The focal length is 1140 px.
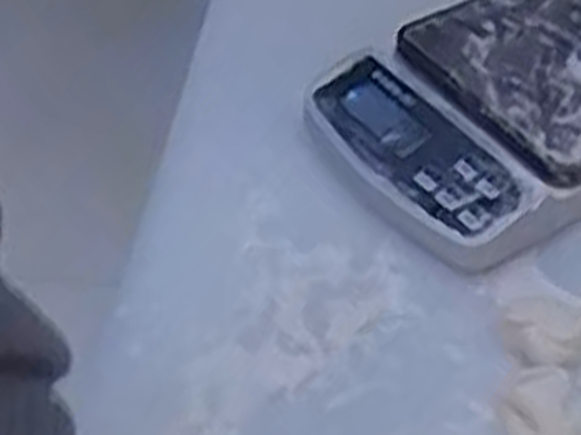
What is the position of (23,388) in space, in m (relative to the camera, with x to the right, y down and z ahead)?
(-0.079, 0.052, 0.357)

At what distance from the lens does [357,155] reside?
2.064ft

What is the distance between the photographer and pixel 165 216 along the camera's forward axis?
0.630 meters

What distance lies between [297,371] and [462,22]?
24.5cm

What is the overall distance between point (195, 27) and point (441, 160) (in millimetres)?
218

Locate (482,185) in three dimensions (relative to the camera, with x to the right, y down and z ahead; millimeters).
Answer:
(100, -17, 589)

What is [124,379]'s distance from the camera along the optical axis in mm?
551

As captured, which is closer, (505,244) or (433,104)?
(505,244)

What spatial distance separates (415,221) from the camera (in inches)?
23.48

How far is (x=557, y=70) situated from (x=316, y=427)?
259 millimetres

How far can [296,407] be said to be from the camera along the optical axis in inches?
20.81

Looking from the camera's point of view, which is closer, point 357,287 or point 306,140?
point 357,287

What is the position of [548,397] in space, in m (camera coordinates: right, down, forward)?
(0.116, 0.082, 0.503)

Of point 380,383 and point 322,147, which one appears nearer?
point 380,383

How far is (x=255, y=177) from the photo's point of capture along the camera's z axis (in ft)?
2.082

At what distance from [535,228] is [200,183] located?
18.7cm

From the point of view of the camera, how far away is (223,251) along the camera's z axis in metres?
0.608

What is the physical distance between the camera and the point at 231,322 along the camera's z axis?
22.48 inches

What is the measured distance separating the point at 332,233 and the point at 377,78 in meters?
0.106

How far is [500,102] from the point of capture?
2.038ft
